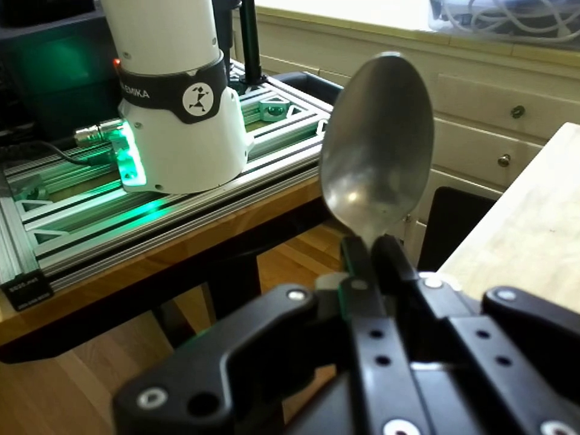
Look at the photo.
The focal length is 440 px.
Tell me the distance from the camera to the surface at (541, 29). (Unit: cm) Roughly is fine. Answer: I'd estimate 97 cm.
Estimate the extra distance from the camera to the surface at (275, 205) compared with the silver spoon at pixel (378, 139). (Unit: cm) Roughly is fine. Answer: I'd say 42 cm.
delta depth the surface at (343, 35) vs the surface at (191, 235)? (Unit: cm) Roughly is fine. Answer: Around 80 cm, I think.
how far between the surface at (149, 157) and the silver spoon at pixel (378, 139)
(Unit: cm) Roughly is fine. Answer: That's roughly 41 cm.
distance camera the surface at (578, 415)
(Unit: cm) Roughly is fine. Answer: I'd estimate 7 cm.
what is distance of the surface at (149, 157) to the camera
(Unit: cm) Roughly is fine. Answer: I'd estimate 52 cm.
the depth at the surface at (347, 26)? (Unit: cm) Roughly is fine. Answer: Its depth is about 130 cm.
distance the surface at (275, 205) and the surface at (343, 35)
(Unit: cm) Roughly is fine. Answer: About 93 cm.
